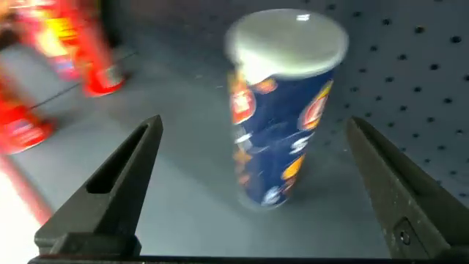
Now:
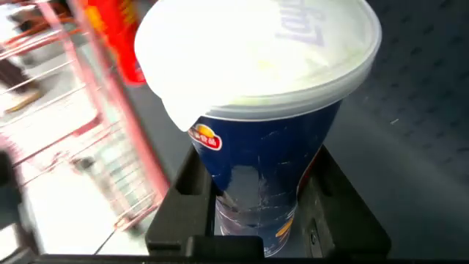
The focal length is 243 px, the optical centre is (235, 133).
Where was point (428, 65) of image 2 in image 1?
hidden
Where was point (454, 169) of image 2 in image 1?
[350, 158]
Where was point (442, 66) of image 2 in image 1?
hidden
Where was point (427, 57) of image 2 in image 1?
hidden
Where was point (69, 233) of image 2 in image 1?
out of view
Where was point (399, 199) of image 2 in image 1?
[316, 199]
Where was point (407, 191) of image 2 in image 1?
[321, 190]
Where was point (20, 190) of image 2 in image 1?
out of view
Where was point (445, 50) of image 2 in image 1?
hidden
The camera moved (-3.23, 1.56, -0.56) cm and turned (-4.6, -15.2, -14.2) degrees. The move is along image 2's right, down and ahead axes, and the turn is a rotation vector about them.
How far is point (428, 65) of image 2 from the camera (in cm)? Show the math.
Same point in image 1: hidden, so can't triangulate
Depth ≈ 27.1 cm
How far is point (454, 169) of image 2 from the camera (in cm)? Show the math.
Same point in image 1: (350, 158)
Lens distortion: small
With the camera's turn undone = (350, 158) rotated by (4.6, 15.2, 14.2) degrees = (430, 182)
Disparity in x = 430 - 454 = -24 px
Pixels from centre = 430 - 235 = 195 px
Depth = (focal length × move right - pixels from centre × move ahead) / disparity = (243 × (-3.23) - 195 × (-0.56)) / (-24) = (-784.89 - (-109.2)) / (-24) = -675.69 / (-24) = 28.2 cm
